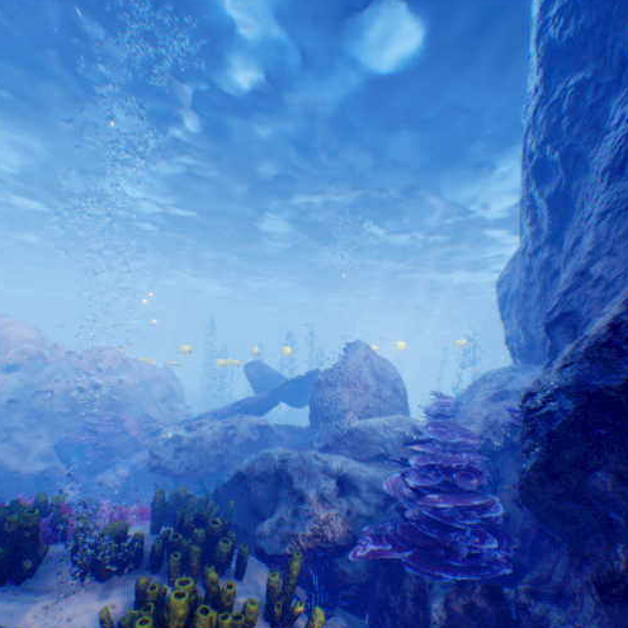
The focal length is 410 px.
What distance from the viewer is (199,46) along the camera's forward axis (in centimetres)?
1186

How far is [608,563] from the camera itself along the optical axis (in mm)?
3140

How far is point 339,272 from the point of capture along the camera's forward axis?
114 ft

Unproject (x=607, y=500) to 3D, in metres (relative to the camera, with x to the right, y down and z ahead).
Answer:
(2.65, 1.69, 3.50)

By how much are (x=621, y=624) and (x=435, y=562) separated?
1694 millimetres

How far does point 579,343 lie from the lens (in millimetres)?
3536

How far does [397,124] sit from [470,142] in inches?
110

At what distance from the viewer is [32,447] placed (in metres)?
12.2

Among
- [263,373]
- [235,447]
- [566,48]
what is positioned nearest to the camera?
[566,48]

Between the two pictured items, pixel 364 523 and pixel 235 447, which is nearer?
pixel 364 523

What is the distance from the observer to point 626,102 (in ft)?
18.8

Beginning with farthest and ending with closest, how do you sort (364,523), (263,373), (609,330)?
(263,373), (364,523), (609,330)

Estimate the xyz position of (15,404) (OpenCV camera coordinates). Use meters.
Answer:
(-9.81, 3.01, 13.26)

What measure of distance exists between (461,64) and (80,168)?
1710 centimetres

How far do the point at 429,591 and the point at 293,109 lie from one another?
1405 cm

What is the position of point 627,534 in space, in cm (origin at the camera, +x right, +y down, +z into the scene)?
(269, 190, 329)

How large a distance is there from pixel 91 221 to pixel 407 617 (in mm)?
29436

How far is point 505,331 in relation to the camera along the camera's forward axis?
37.0 ft

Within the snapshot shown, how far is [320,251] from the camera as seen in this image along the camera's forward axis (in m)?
29.5

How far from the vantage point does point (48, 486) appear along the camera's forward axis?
11.4 meters

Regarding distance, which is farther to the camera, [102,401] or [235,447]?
[102,401]

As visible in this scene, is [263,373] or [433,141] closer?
[433,141]

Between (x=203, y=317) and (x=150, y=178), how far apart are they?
60118 mm
